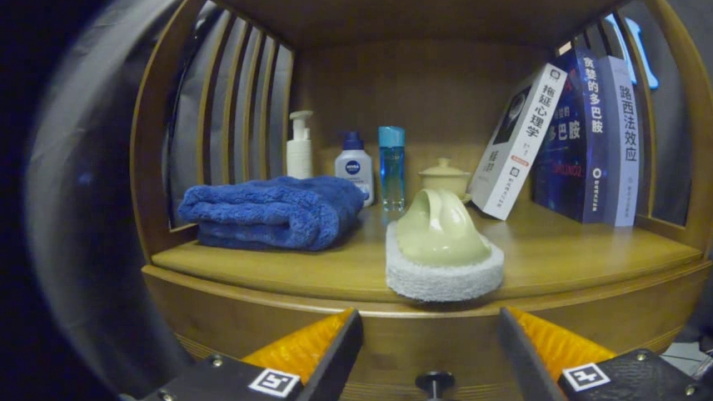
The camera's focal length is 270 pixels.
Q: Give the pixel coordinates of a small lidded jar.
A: column 445, row 177
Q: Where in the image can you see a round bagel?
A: Not visible.
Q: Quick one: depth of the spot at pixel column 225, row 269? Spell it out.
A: Two hundred three millimetres.
